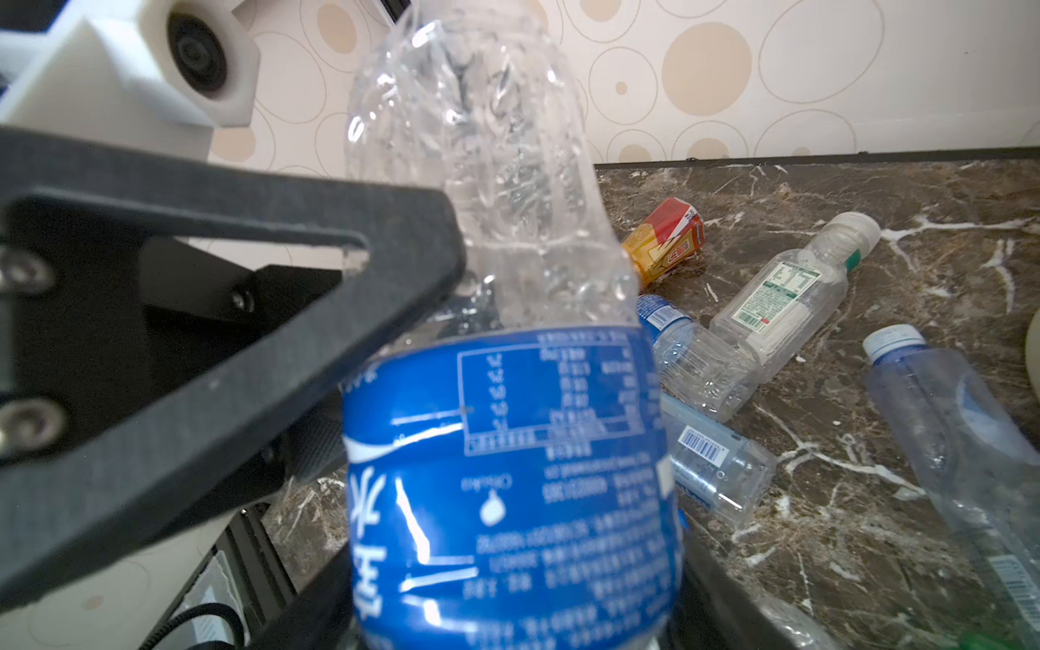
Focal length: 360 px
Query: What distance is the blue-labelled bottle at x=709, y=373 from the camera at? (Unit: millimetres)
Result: 302 millimetres
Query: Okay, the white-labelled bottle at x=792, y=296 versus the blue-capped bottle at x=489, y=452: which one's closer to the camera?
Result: the blue-capped bottle
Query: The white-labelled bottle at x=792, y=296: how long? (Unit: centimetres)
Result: 16.3 centimetres
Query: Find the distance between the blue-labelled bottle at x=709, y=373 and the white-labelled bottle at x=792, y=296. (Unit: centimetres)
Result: 9.0 centimetres
